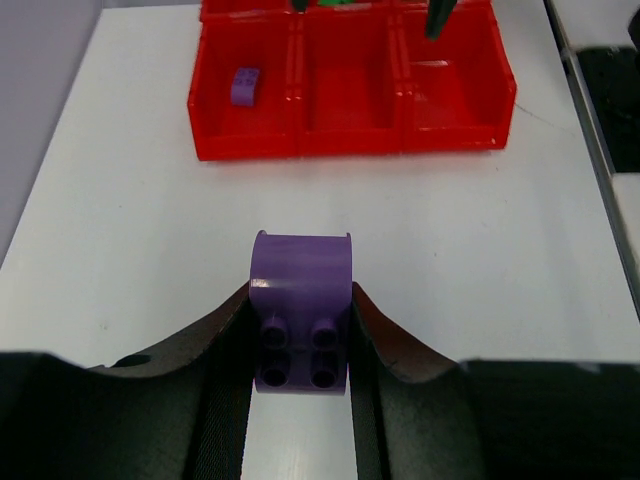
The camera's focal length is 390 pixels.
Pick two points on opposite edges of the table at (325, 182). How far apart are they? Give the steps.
True size ~ 69.0 cm
Edge pixels: (35, 185), (595, 180)
Size in pixels = sqrt((595 - 35)**2 + (185 - 180)**2) = 560 px
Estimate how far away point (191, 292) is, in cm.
42.6
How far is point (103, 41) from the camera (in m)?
0.603
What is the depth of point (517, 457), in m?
0.029
